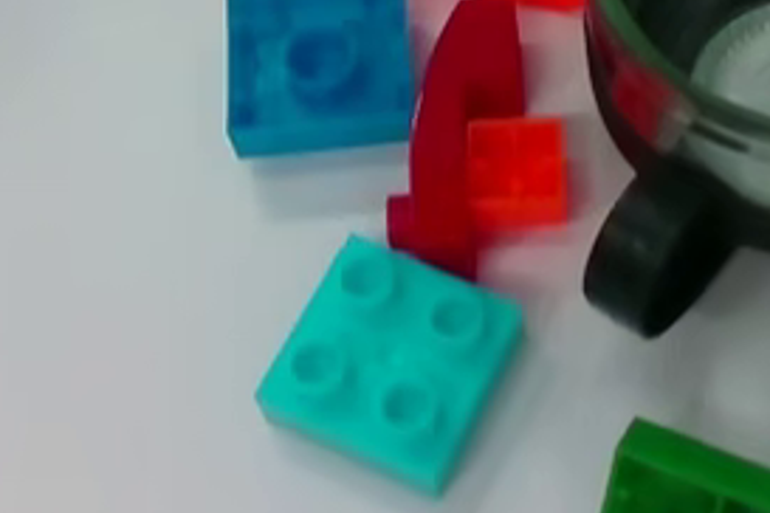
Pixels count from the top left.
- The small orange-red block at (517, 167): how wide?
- 16 millimetres
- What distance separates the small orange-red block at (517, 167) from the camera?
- 277 millimetres
